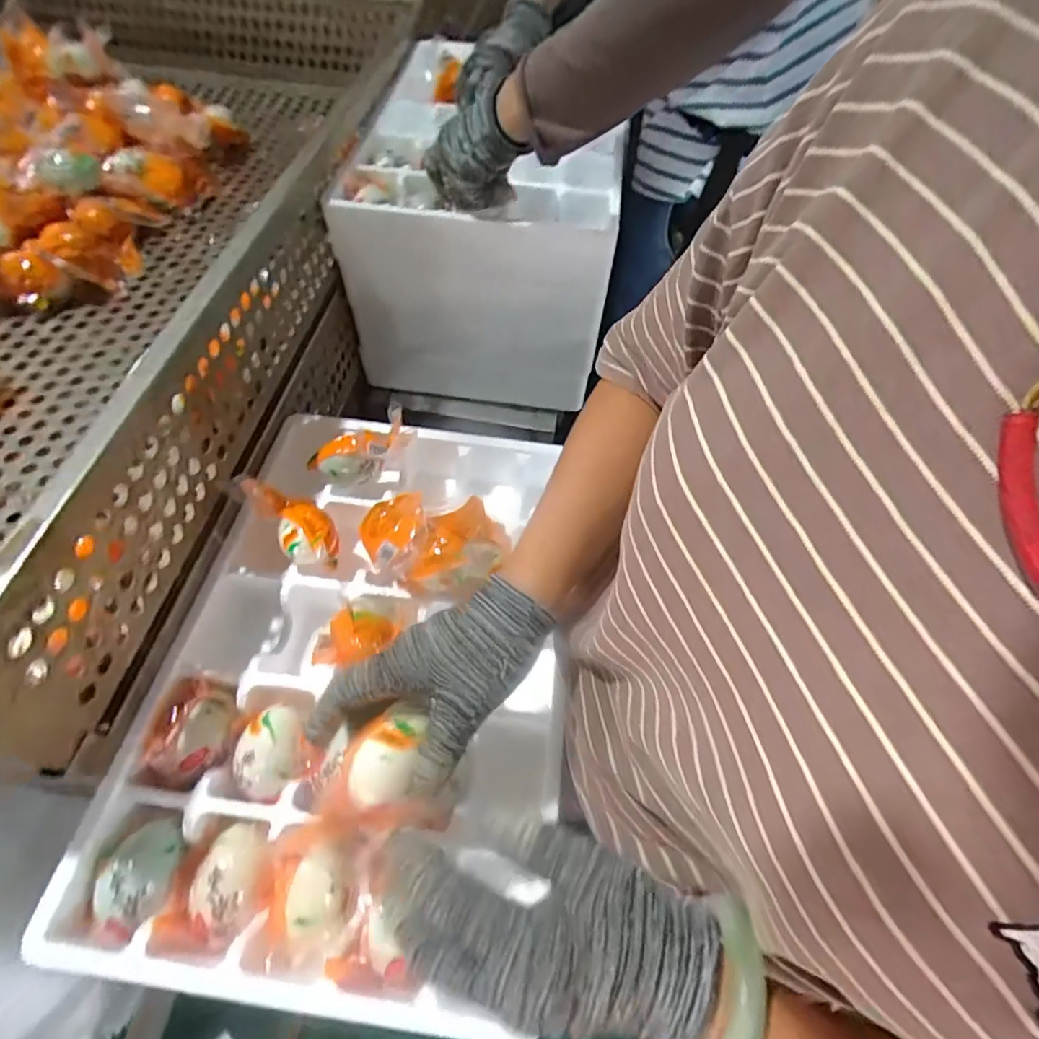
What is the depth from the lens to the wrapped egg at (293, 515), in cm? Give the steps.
Edges: (240, 480), (335, 567)
Real size across the view ≈ 10.6 cm
Size in pixels = √((335 − 240)² + (567 − 480)²) = 129 px
Focal length ≈ 540 px
Depth = focal length × real size ÷ size in pixels = 540 × 10.6 ÷ 129 = 44.4 cm
